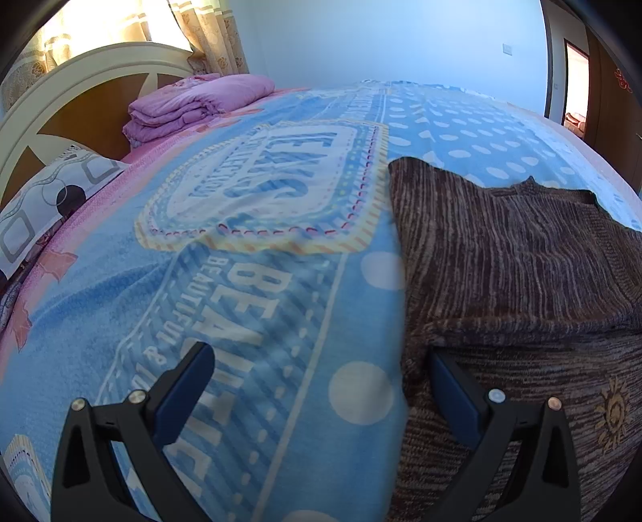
<question>So how far away from us is the point at column 468, row 118 in this picture? Answer in a sentence.</question>
<answer>It's 363 millimeters away.</answer>
<question>Depth check: which is nearer the camera, the folded pink quilt near column 197, row 102 or the blue bedspread near column 249, row 305? Answer in a sentence.</question>
<answer>I'd say the blue bedspread.</answer>
<question>Is the point at column 405, row 103 set back farther from the camera than the brown knit garment near column 514, row 273? Reply YES or NO.</question>
<answer>YES</answer>
<question>Which is closer to where the photo was taken from, the point at column 114, row 263 or the point at column 265, row 162? Answer in a sentence.</question>
<answer>The point at column 114, row 263 is closer to the camera.</answer>
<question>How far away from the viewer does the point at column 213, row 194 sit? Tell me briefly.</question>
<answer>Depth: 239 millimeters.</answer>
<question>Find the real distance, not the image one, between the folded pink quilt near column 197, row 102 and the blue bedspread near column 249, row 305. Tell me briefly.</question>
<answer>794 millimeters or so.</answer>
<question>Find how much deeper the point at column 175, row 92 is than the point at column 438, row 349 in this image. Answer in a sentence.</question>
<answer>It's 554 millimeters farther away.</answer>
